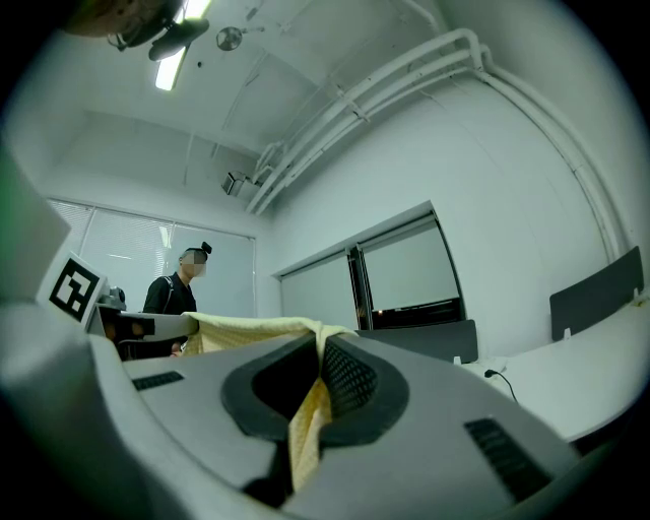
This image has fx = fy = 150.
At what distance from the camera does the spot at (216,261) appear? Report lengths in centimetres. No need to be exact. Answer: 179 centimetres
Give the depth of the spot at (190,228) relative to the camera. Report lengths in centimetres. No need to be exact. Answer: 162 centimetres
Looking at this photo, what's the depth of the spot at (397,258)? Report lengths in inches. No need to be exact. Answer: 47 inches
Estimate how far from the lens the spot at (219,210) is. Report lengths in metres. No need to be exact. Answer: 1.96 metres
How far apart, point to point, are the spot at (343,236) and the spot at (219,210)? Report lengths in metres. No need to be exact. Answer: 1.88 metres
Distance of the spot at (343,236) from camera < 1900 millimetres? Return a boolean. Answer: true
